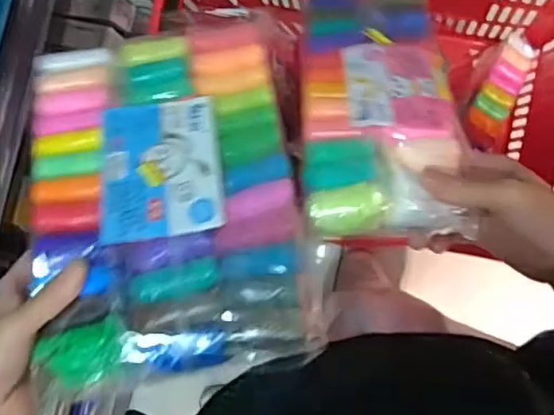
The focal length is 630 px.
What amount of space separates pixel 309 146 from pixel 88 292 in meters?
0.189

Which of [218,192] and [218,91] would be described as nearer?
[218,192]

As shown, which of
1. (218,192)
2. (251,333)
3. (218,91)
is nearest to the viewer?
(251,333)

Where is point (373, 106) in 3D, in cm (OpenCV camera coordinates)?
(7.2, -7.6, 46.6)

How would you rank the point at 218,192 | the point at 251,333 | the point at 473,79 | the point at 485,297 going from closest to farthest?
the point at 251,333 < the point at 218,192 < the point at 473,79 < the point at 485,297

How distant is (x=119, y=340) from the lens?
0.392m

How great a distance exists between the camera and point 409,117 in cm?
46.2

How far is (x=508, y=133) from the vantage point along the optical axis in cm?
85.2

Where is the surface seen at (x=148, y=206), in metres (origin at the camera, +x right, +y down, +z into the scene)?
(-0.086, -0.001, 0.420)

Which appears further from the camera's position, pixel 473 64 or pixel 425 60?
pixel 473 64

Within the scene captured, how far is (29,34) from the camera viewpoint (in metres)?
0.702

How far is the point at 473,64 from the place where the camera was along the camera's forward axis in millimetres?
870

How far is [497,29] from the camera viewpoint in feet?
2.698

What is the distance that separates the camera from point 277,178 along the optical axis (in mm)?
440

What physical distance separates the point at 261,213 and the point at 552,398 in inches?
9.27

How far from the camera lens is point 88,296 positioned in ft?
1.350

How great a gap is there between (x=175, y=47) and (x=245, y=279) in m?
0.218

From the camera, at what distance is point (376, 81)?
1.611 feet

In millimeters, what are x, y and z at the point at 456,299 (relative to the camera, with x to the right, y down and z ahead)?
(347, 179, 1214)

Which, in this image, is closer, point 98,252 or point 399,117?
point 98,252

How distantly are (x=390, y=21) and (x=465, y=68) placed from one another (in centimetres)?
34.8

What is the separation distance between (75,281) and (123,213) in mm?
54

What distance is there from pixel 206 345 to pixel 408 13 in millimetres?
348
